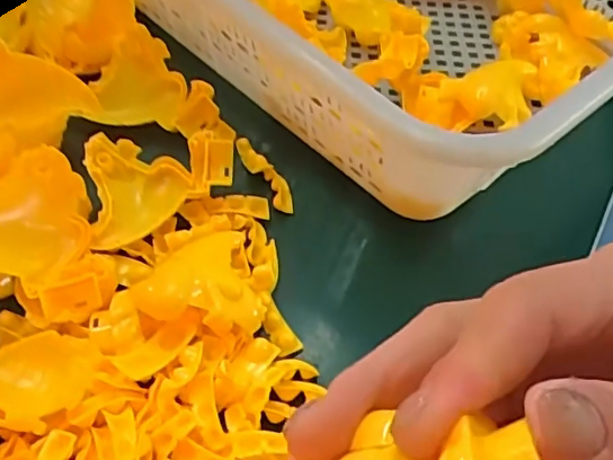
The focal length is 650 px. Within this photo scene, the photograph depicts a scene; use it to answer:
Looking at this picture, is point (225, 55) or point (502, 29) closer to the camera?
point (225, 55)

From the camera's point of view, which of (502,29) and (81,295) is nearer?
(81,295)

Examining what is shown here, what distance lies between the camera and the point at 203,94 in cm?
34.9

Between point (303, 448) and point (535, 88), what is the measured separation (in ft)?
0.98

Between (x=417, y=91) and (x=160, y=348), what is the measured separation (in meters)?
0.20

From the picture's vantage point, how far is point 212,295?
10.05 inches

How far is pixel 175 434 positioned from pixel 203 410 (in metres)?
0.01

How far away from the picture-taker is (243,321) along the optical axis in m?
0.26

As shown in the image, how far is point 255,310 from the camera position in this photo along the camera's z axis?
269 millimetres

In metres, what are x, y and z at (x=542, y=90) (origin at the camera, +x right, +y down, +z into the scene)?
(0.138, -0.081, 0.380)

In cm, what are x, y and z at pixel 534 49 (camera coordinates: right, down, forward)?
(13.9, -11.0, 39.6)

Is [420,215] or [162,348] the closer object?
[162,348]

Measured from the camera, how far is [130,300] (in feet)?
0.86

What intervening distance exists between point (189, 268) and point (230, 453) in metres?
0.08

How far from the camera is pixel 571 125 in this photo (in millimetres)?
267

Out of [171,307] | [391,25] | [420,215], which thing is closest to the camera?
[171,307]

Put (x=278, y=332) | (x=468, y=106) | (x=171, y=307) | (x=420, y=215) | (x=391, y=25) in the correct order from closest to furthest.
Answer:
(x=171, y=307), (x=278, y=332), (x=420, y=215), (x=468, y=106), (x=391, y=25)

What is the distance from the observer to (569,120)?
0.26 metres

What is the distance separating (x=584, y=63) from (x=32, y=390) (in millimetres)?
351

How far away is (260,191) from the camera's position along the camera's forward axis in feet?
1.13

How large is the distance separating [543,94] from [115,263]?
0.26 meters

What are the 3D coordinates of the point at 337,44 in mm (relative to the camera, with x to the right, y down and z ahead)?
(19, -112, 394)

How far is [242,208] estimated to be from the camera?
1.043ft
